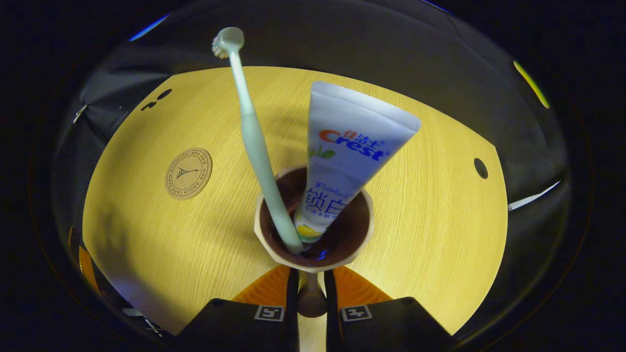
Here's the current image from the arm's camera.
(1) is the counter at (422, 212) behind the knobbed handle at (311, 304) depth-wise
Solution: yes
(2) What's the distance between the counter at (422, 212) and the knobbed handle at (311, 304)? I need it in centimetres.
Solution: 20.4 centimeters
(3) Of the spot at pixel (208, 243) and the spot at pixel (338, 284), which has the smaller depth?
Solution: the spot at pixel (338, 284)
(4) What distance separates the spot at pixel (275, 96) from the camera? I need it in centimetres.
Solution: 29.6 centimeters
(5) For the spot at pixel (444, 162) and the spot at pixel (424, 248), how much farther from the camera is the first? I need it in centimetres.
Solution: 6.8 centimeters
